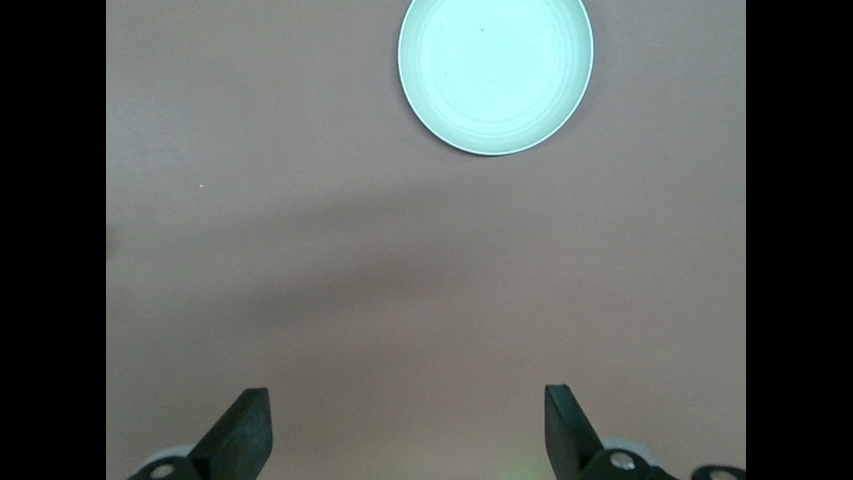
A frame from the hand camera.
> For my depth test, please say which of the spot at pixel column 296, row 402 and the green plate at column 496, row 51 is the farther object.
Looking at the spot at pixel column 296, row 402 and the green plate at column 496, row 51, the one further back is the spot at pixel column 296, row 402.
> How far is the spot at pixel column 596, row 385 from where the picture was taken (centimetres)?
By my estimate, the spot at pixel column 596, row 385 is 65.1 centimeters from the camera.
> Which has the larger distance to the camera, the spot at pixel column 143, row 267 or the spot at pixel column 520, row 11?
Of the spot at pixel column 143, row 267 and the spot at pixel column 520, row 11, the one farther from the camera is the spot at pixel column 143, row 267.
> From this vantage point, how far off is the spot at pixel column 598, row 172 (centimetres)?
By my estimate, the spot at pixel column 598, row 172 is 57.5 centimeters from the camera.
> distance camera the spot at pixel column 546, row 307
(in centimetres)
The spot at pixel column 546, row 307 lies at roughly 62.4 centimeters from the camera.
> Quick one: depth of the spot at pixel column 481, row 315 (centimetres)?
From the lens, the spot at pixel column 481, row 315 is about 63.0 centimeters away.
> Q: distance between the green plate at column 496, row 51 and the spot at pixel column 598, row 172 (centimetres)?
Straight-line distance, the green plate at column 496, row 51 to the spot at pixel column 598, row 172: 19.6 centimeters.
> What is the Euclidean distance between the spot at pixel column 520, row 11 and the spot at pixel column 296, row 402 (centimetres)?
The distance of the spot at pixel column 520, row 11 from the spot at pixel column 296, row 402 is about 59.5 centimeters.
